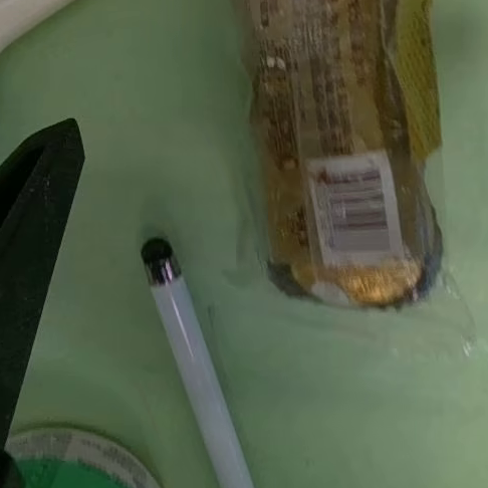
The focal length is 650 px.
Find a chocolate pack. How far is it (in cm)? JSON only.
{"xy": [329, 52], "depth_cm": 12.9}
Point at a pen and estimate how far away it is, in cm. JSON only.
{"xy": [198, 384], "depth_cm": 18.0}
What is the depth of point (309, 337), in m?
0.181
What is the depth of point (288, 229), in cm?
14.4
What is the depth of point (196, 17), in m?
0.160
